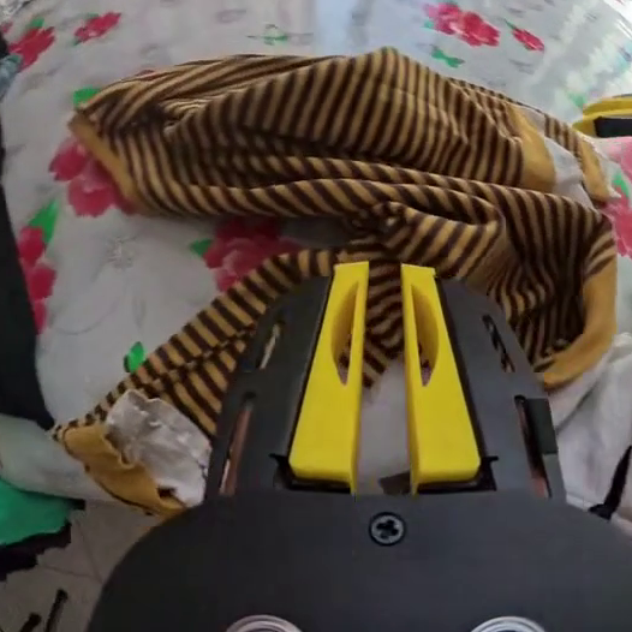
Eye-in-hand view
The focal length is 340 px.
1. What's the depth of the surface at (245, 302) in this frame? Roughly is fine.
Seen from the camera, the surface at (245, 302) lies at a depth of 26 cm.
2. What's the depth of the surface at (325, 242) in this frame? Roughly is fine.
Seen from the camera, the surface at (325, 242) lies at a depth of 28 cm.
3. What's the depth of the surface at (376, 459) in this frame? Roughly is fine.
Seen from the camera, the surface at (376, 459) lies at a depth of 25 cm.
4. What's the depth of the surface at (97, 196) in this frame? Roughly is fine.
Seen from the camera, the surface at (97, 196) lies at a depth of 28 cm.
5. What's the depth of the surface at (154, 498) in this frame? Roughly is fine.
Seen from the camera, the surface at (154, 498) lies at a depth of 21 cm.
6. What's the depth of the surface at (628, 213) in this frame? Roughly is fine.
Seen from the camera, the surface at (628, 213) lies at a depth of 33 cm.
